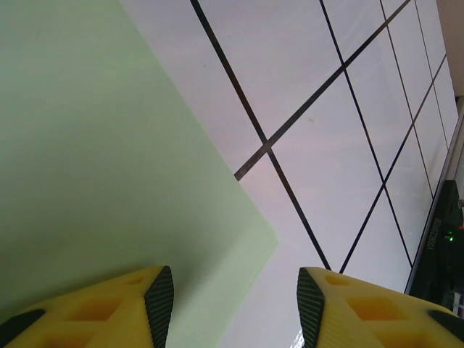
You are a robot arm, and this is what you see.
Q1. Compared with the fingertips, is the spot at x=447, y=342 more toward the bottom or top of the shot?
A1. bottom

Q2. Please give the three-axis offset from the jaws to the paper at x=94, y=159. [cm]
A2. left by 4.3, up by 3.8 and forward by 1.1

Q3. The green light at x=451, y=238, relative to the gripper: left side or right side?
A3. right

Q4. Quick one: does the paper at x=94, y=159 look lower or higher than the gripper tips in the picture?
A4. higher

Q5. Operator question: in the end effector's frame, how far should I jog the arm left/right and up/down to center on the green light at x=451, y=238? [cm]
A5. right by 22.6 and down by 11.7

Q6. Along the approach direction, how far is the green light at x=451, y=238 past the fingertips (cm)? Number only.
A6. 16.7

